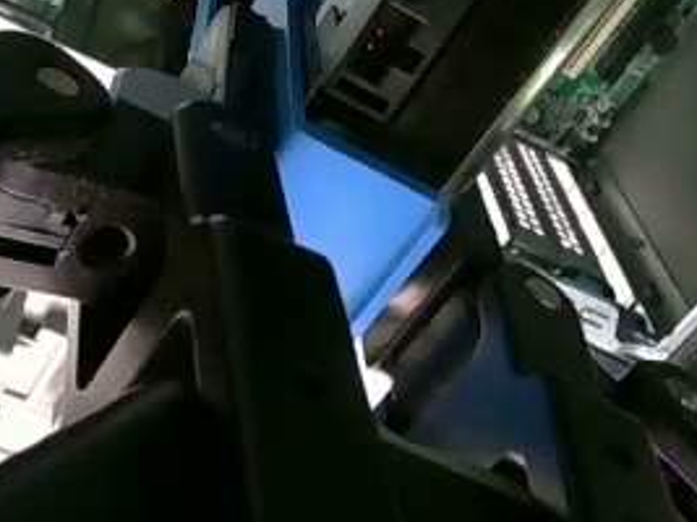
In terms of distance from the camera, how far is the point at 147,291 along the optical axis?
0.368ft

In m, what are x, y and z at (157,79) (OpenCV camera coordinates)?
(-0.024, -0.022, 0.125)

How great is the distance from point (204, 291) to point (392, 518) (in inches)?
1.07

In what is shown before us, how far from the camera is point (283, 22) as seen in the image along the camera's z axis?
15.5cm

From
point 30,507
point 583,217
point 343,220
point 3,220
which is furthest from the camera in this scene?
point 583,217

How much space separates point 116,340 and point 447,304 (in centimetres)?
4.6

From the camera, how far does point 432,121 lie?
0.138m

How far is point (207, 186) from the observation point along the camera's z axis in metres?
0.105

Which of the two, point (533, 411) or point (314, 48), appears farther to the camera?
point (314, 48)

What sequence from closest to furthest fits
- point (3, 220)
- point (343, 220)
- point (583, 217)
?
point (3, 220), point (343, 220), point (583, 217)

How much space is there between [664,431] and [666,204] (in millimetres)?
322

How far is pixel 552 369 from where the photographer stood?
116mm

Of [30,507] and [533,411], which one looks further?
[533,411]

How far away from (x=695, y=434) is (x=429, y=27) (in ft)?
0.193

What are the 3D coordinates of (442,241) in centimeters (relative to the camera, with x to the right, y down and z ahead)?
(1.2, -0.3, 14.0)

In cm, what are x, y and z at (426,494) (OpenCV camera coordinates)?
(0.6, 1.9, 8.9)

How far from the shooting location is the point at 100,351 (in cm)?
10.9

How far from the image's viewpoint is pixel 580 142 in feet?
1.618

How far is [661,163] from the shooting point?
442 millimetres

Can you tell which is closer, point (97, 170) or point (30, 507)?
point (30, 507)

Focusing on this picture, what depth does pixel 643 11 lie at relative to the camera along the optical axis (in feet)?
1.493

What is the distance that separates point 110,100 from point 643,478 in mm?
66

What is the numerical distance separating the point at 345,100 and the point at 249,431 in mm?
71
